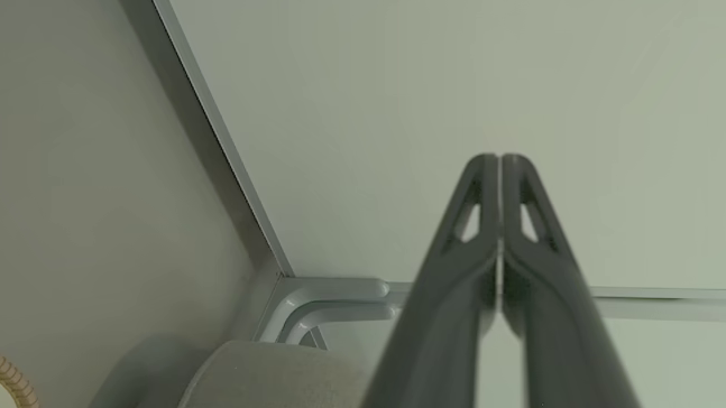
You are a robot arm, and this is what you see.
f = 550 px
How far away from the viewer does the point at (279, 279) sit in inches? Tell me briefly.
39.6 inches, roughly.

Estimate, in the real 3D scene, the distance from the point at (60, 66) to the point at (166, 95). In inches, please. Tell me briefly.
approx 6.6 inches

Verify: the point at (641, 3) has smaller depth from the camera than the point at (166, 95). Yes or no?
Yes.

